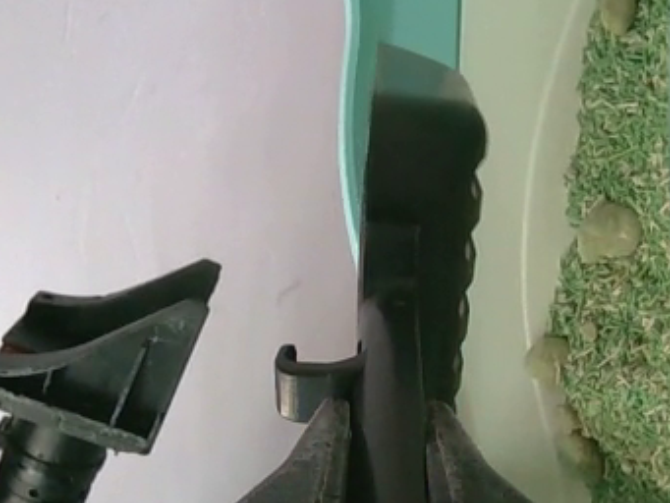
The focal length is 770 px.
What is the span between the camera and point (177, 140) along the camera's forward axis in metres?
0.83

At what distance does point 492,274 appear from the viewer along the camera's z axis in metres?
0.43

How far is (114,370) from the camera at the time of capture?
1.344ft

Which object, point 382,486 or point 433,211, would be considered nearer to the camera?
point 382,486

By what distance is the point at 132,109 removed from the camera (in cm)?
81.4

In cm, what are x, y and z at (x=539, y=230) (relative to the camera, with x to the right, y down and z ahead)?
(11.8, -1.2, 43.9)

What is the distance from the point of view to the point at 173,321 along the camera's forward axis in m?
0.41

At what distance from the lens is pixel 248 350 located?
87.7 centimetres

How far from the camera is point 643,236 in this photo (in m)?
0.38

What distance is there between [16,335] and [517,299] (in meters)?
0.30

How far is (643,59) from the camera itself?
37.7 centimetres

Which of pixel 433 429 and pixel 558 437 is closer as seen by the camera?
pixel 433 429

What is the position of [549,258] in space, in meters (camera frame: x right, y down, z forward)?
(0.125, 0.004, 0.441)

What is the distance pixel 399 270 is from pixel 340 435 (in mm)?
51

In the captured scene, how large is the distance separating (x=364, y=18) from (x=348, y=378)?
0.26 m

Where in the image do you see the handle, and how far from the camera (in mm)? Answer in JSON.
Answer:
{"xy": [411, 209], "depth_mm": 170}

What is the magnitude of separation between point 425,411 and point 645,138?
0.29 meters

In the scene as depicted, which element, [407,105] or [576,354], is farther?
[576,354]
